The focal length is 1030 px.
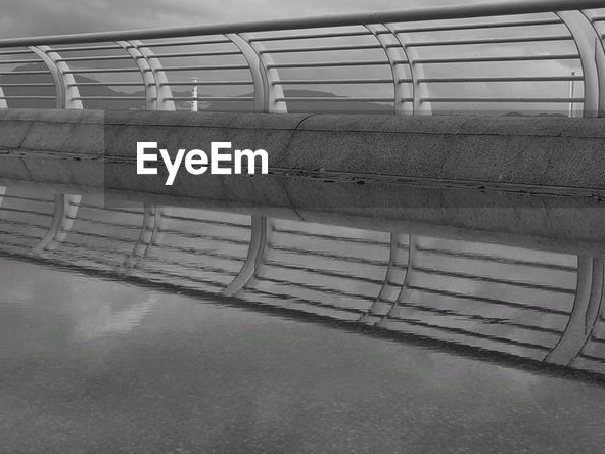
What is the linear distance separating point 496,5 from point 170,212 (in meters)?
3.62

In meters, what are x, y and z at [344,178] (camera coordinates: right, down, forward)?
(0.41, -0.47, 9.98)

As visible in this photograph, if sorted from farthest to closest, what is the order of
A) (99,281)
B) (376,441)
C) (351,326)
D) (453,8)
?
(453,8) > (99,281) > (351,326) > (376,441)

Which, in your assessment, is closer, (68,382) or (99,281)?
(68,382)

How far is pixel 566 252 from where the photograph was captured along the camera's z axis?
5.38m

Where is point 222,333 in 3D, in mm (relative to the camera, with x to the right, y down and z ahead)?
(-266, 352, 3447)

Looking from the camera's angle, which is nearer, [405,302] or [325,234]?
[405,302]

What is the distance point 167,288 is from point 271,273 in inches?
23.9

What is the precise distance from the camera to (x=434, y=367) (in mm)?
3045

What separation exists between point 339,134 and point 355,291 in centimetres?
621

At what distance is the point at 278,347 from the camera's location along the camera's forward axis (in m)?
3.27

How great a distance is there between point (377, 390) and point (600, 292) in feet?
5.88

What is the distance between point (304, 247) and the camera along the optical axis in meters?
5.48

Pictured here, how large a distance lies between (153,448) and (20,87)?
13681 mm

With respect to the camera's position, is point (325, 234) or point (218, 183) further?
point (218, 183)

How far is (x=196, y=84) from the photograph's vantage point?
12.2m

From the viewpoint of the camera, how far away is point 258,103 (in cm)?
1128

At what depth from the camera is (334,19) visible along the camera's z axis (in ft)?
33.6

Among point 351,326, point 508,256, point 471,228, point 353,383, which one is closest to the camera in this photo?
point 353,383

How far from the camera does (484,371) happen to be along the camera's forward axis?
9.84 ft

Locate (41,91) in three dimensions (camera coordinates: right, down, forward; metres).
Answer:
(-3.76, -1.95, 14.75)

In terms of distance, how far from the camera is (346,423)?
2.52 meters

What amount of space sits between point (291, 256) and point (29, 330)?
1.97 meters
